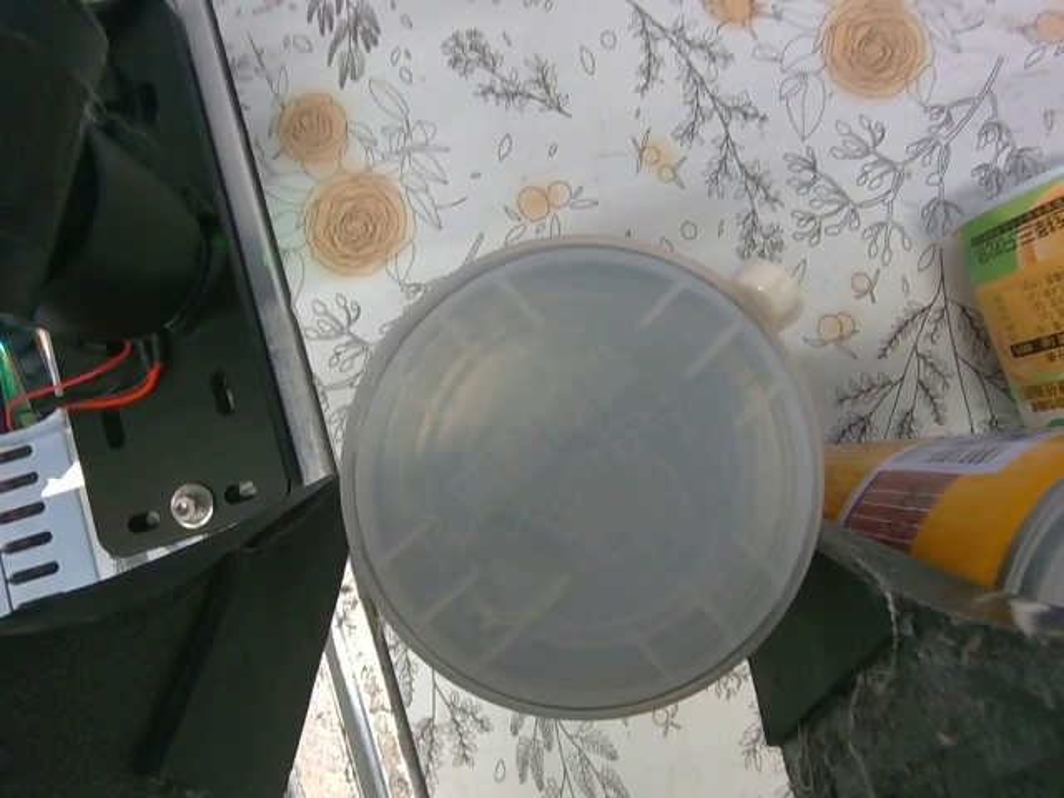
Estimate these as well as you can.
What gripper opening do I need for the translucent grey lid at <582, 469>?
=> about 6.3 cm
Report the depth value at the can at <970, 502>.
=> about 9.8 cm
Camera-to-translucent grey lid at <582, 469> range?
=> about 8.6 cm
